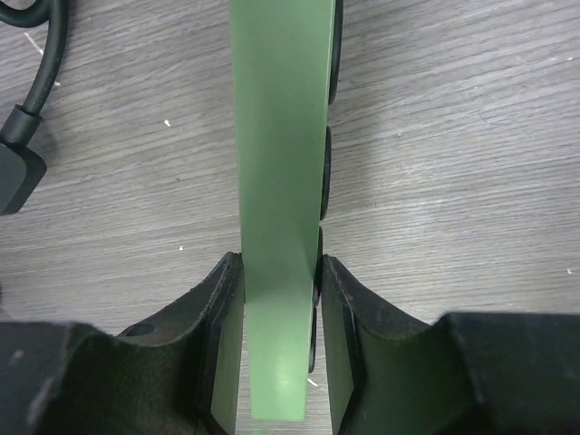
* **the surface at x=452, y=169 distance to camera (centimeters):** 15.8
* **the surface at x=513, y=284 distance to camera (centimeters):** 18.2
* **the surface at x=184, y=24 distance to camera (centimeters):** 14.6
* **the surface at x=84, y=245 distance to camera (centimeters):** 21.6
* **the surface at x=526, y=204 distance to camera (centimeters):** 16.0
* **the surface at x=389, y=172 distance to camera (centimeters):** 16.3
